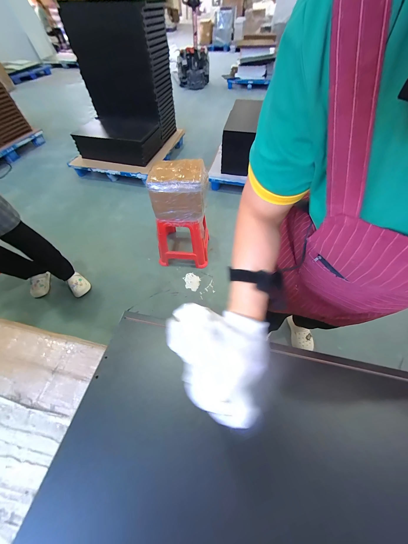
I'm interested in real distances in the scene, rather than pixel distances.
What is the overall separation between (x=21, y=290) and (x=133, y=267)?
0.836 m

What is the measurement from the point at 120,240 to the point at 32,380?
5.470 ft

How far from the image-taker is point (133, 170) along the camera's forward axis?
7.182 feet

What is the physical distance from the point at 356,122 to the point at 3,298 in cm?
195.5

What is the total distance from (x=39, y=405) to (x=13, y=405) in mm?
43

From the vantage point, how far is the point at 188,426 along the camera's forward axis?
0.629 meters

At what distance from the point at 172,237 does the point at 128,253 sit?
0.502m

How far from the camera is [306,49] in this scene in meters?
0.142

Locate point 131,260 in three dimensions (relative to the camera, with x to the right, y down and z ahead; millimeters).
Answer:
(-596, -98, 1527)

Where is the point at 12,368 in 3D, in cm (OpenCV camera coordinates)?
(-34.9, 17.5, 34.0)

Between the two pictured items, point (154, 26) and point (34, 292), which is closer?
point (34, 292)

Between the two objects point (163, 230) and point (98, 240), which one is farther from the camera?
point (98, 240)

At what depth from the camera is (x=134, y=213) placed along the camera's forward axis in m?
1.951

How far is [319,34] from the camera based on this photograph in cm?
13.4

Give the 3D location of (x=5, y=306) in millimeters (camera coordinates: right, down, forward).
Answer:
(-1361, 237, 1277)

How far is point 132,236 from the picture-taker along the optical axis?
1.885 m

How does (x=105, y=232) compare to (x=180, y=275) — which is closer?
(x=180, y=275)

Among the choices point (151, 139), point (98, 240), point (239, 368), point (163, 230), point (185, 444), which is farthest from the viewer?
point (151, 139)

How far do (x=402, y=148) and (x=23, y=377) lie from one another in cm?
58.6

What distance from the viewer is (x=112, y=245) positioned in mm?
1777

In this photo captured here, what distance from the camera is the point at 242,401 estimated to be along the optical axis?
273mm

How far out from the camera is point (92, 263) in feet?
5.412

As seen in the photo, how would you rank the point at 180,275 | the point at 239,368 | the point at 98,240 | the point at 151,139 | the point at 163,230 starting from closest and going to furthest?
the point at 239,368 < the point at 163,230 < the point at 180,275 < the point at 98,240 < the point at 151,139
